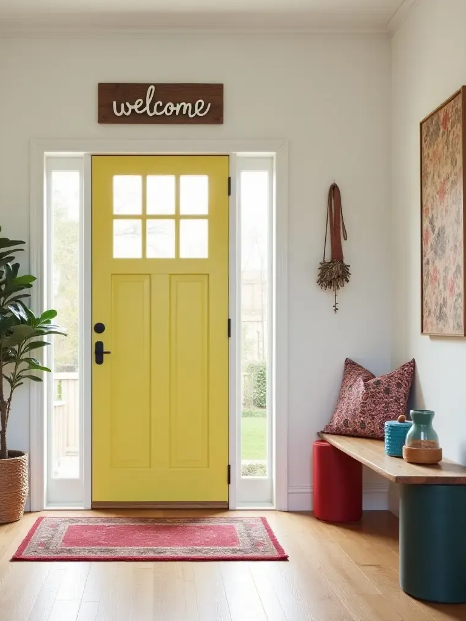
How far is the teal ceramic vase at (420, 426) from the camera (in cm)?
299.2
